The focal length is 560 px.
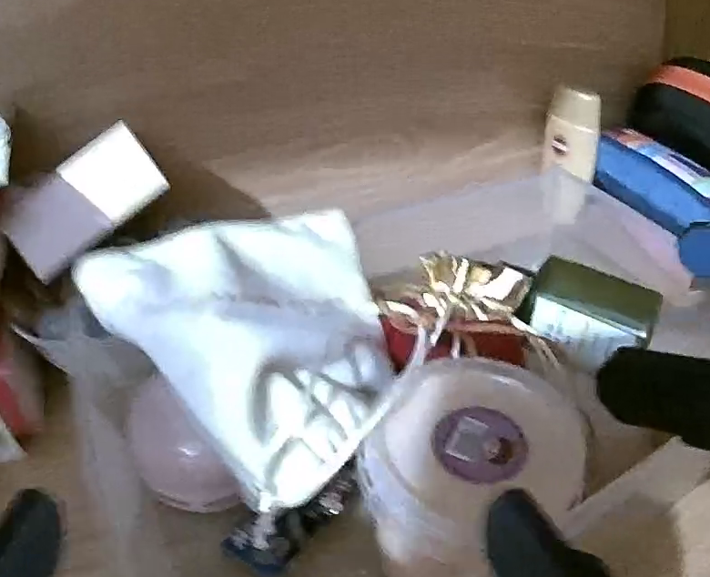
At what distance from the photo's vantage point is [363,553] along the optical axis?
191 mm

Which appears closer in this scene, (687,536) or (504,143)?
(687,536)

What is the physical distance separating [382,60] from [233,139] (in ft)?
0.346

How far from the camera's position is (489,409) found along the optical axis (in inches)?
6.42

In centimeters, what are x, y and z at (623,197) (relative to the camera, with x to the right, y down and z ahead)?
(19.6, -6.9, 36.9)

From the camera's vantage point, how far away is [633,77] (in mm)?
430

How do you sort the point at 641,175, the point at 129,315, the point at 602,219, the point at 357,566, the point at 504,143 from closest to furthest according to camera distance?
the point at 129,315
the point at 357,566
the point at 602,219
the point at 641,175
the point at 504,143

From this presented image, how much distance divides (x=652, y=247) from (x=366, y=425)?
0.598 feet

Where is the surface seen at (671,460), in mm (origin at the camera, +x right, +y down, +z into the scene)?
(93, 46, 137)

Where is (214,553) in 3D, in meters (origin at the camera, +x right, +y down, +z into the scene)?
(-0.051, 0.099, 0.188)

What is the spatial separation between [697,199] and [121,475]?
358mm

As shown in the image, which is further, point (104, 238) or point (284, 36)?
point (284, 36)

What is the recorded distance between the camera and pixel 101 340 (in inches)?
7.96

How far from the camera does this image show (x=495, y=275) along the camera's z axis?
0.684ft

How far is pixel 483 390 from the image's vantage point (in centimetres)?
16.9

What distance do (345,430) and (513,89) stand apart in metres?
0.319

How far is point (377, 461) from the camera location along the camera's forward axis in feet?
0.477

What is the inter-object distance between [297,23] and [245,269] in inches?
7.02

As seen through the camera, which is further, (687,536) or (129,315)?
(687,536)

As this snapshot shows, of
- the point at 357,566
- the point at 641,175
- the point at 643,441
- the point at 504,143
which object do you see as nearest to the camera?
the point at 357,566

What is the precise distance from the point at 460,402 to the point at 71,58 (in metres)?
0.244

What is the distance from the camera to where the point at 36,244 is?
0.689 feet

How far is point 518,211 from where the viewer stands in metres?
0.295
